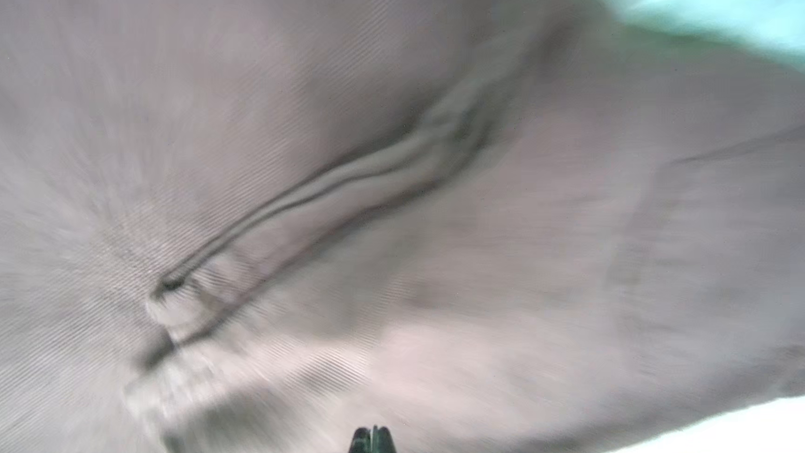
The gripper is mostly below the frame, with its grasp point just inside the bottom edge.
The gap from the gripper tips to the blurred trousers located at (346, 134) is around 4.4 in.
